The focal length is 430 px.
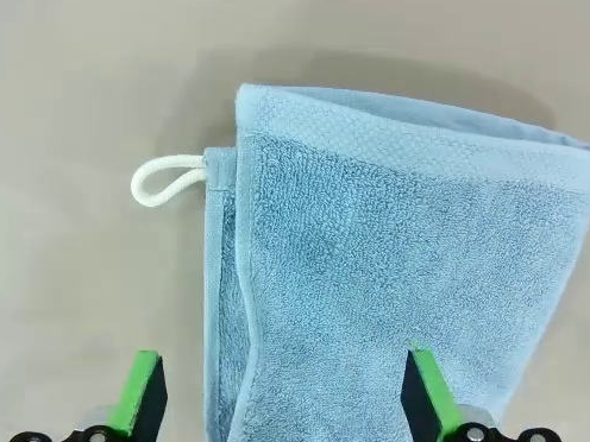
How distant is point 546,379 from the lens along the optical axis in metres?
0.240

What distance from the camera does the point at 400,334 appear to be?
18.7 centimetres

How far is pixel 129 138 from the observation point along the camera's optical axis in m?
0.182

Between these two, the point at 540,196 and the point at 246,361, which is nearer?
the point at 540,196

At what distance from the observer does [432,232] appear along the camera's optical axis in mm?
167

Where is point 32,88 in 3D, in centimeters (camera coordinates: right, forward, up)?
(-12.3, 17.2, 6.5)

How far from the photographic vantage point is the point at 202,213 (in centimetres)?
19.6

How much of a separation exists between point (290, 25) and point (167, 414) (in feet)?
0.773

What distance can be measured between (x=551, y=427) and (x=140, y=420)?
0.306 metres

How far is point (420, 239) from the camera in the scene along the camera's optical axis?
169 millimetres

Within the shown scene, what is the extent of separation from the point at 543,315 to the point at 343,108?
5.71 inches

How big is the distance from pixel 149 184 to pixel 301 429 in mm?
141

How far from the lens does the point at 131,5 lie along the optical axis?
0.160 meters

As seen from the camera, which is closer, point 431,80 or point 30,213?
point 431,80

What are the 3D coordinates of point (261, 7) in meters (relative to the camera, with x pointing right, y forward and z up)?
(-0.013, 0.162, 0.088)

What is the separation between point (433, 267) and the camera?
17.4 centimetres

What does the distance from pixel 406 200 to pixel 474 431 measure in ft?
0.303

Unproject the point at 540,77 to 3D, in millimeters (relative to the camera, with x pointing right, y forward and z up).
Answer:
(114, 170, 67)

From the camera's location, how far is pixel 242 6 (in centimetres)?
16.1

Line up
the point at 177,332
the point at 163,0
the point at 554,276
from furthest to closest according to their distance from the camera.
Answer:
the point at 177,332 > the point at 554,276 > the point at 163,0

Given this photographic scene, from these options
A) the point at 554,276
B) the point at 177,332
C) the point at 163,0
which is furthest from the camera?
the point at 177,332

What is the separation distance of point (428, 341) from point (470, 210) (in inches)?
2.58

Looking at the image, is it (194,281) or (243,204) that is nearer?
(243,204)
